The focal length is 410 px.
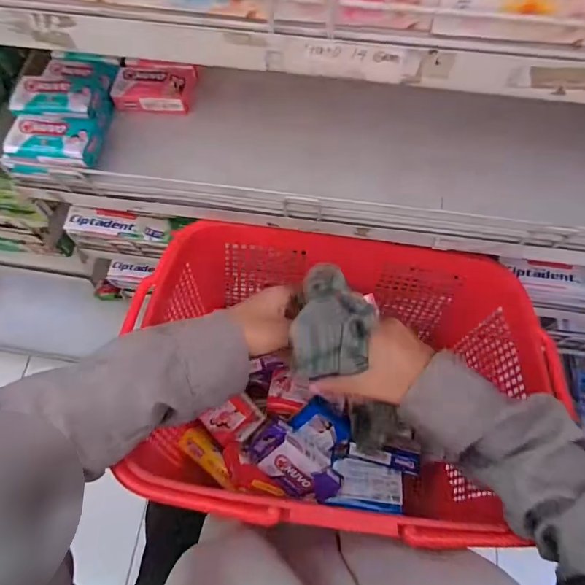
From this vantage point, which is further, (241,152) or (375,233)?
(241,152)

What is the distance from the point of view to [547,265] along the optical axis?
51.0cm

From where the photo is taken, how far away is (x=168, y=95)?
1.518 feet

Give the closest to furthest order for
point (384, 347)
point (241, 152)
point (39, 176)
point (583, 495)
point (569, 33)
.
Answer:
point (569, 33) < point (583, 495) < point (384, 347) < point (39, 176) < point (241, 152)

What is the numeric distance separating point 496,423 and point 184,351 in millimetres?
244

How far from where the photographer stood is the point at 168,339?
0.306 m

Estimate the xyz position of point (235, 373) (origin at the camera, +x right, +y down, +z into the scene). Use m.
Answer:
(-0.045, 0.064, 0.325)

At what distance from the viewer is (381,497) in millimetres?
471

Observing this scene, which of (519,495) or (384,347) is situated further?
(384,347)

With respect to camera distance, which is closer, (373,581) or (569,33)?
(569,33)

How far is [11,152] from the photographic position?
15.74 inches

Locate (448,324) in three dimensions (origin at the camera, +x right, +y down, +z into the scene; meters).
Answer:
(0.200, 0.041, 0.526)

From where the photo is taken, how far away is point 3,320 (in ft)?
3.328

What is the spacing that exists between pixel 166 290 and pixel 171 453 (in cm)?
19.3

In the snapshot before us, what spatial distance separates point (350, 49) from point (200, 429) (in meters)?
0.412

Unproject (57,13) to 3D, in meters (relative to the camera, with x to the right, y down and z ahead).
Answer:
(-0.144, -0.171, 0.253)

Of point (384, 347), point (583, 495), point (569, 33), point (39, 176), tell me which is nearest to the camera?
point (569, 33)

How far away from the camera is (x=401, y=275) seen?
50.4cm

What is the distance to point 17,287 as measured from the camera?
3.388ft

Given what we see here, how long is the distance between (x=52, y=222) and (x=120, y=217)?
13.9 centimetres

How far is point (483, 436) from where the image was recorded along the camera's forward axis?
318mm

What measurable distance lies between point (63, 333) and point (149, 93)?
3.011ft
